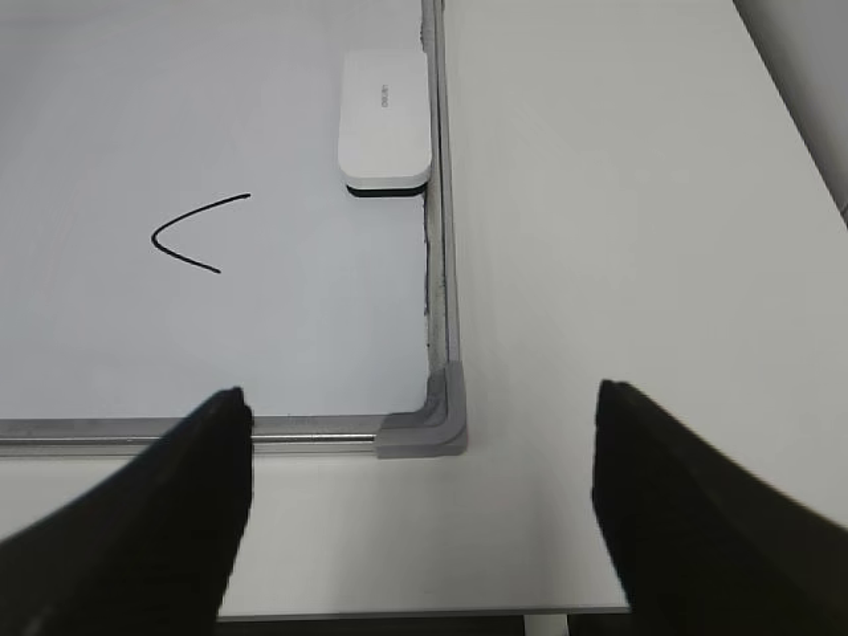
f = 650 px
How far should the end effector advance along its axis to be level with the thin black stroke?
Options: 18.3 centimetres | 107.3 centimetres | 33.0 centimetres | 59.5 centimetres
33.0 centimetres
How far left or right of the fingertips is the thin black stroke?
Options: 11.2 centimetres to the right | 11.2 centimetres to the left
11.2 centimetres to the left
